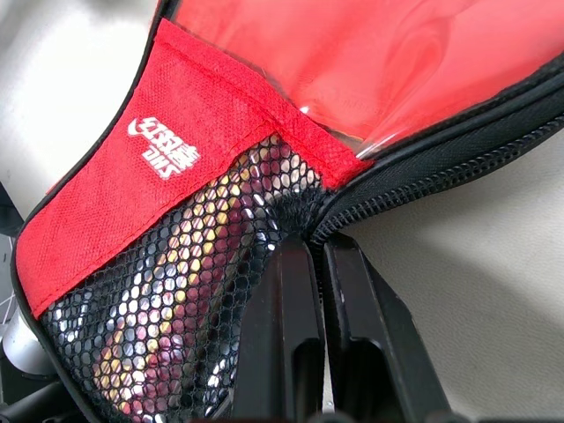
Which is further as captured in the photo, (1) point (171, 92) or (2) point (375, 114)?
(1) point (171, 92)

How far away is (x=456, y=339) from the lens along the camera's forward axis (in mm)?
96

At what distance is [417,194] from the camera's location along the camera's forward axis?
7.7cm

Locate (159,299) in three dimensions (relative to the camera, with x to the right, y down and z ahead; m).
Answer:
(-0.037, 0.027, 0.109)

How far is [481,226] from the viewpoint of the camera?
9.8cm

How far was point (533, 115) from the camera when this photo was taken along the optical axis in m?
0.069

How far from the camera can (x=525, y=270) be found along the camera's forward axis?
94mm

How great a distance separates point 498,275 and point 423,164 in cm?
4.5

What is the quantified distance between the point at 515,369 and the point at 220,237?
0.288ft

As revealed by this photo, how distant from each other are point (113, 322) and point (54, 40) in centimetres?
22.4

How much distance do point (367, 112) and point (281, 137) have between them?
25 millimetres

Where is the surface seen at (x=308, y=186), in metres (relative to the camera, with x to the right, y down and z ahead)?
(0.008, -0.007, 0.093)

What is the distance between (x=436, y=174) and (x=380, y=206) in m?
0.014

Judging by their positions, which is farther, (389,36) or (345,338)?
(389,36)

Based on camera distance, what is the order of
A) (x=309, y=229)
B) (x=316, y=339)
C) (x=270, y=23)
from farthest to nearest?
(x=270, y=23), (x=309, y=229), (x=316, y=339)

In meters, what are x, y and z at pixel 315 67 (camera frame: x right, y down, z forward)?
(0.011, -0.043, 0.104)

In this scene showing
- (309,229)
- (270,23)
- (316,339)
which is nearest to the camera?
(316,339)

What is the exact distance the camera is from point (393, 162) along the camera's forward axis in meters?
0.080

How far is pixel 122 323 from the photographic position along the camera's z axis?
0.370 ft

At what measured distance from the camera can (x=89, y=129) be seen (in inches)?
8.05

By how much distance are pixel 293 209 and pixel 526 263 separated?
0.214ft

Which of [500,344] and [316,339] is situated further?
[500,344]

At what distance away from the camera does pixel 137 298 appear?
0.113 m
